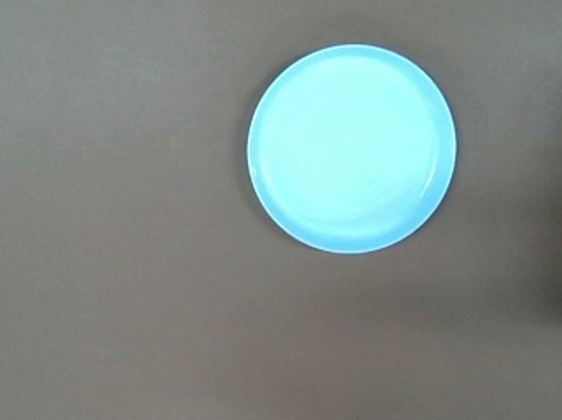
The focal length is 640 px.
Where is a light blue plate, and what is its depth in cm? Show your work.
Position in the image: (352, 135)
Edge pixels: (248, 149), (456, 149)
Apparent size = 456 − 248 = 208 px
Actual size ≈ 18.6 cm
Distance from the camera = focal length × actual size / apparent size = 640 × 18.6 / 208 = 57.2 cm
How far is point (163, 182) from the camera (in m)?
0.60
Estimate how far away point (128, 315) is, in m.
0.63
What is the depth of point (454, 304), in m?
0.61
